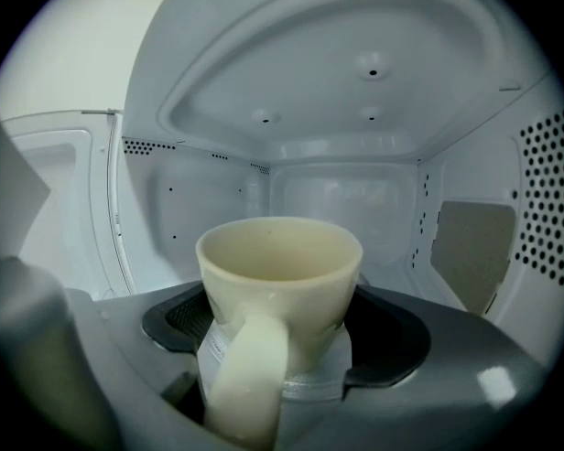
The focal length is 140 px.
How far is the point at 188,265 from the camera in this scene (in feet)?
0.564

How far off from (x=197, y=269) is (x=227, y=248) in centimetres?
13.6

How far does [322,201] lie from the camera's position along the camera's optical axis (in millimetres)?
258

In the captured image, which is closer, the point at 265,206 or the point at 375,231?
the point at 375,231

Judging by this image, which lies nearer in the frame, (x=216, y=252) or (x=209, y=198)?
(x=216, y=252)

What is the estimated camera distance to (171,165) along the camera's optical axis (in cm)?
13.1

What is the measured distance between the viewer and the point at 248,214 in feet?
0.926

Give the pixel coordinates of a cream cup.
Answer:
[280, 301]

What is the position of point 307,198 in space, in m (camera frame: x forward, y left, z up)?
(0.274, -0.051, 0.056)

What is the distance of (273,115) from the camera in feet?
0.419

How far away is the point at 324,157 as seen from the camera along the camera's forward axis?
0.689 feet

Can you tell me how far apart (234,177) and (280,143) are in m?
0.098

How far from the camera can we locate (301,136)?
182 millimetres

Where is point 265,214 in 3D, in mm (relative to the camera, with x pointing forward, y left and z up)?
(317, 37, 25)

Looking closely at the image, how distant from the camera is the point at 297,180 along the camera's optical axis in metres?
0.277

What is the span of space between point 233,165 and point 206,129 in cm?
9.3

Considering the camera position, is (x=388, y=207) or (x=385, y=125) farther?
(x=388, y=207)

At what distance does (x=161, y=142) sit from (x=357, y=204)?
29.5 centimetres
